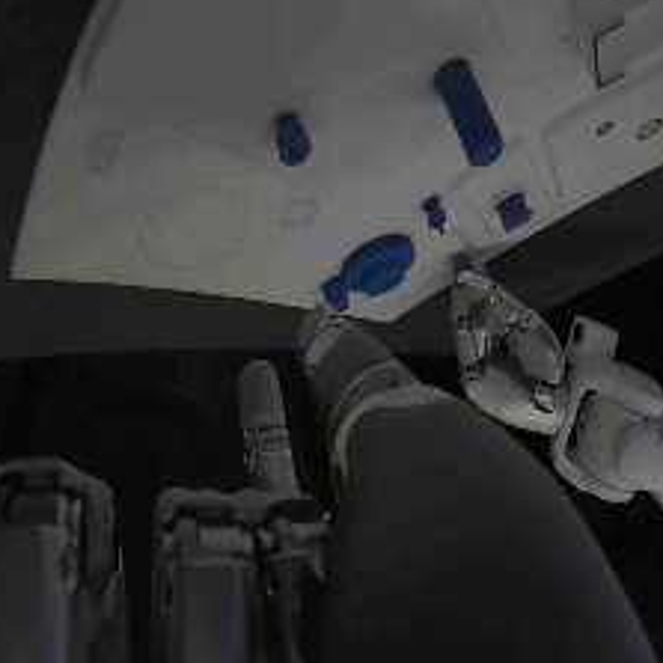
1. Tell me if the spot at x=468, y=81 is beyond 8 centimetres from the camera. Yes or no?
yes
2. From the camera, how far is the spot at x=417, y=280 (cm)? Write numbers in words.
forty-one centimetres
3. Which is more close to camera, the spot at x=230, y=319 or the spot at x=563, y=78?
the spot at x=563, y=78
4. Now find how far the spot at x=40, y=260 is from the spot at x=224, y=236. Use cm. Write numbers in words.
ten centimetres
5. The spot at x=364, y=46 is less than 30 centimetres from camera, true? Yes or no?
yes
